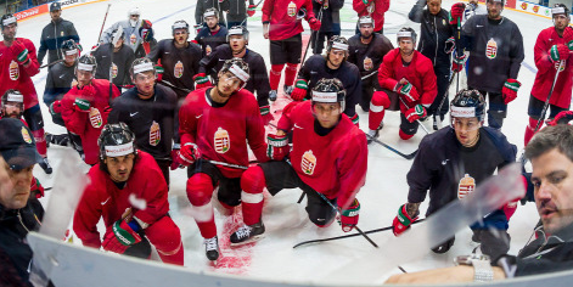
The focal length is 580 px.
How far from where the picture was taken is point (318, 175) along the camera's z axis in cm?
349

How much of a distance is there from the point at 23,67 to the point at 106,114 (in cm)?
61

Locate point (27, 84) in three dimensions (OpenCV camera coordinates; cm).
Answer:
(-174, -40, 396)

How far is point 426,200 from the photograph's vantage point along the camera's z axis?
3162 mm

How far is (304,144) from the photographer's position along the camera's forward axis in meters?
3.57

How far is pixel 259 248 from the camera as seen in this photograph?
316cm

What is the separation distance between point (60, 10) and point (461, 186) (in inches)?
142

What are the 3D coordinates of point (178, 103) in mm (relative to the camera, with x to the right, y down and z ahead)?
(-781, -285, 4231)

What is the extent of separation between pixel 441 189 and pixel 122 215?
4.84 ft

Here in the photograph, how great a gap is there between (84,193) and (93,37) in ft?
14.0

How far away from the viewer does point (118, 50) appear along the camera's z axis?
212 inches

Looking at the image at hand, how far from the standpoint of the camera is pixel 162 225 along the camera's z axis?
2.74 m

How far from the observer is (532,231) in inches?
48.4

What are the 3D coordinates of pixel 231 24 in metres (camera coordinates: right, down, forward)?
(-0.77, -1.67, 8.25)

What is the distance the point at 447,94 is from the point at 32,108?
3.95m

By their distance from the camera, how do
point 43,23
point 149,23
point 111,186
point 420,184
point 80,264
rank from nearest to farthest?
point 80,264 → point 111,186 → point 420,184 → point 43,23 → point 149,23

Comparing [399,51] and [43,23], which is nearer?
[43,23]

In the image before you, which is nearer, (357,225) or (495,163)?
(495,163)

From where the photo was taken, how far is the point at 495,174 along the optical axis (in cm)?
133

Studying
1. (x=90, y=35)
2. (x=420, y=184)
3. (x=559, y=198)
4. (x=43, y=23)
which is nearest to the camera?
(x=559, y=198)

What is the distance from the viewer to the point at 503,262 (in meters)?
0.92

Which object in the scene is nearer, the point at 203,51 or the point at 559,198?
the point at 559,198

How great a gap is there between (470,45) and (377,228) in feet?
11.1
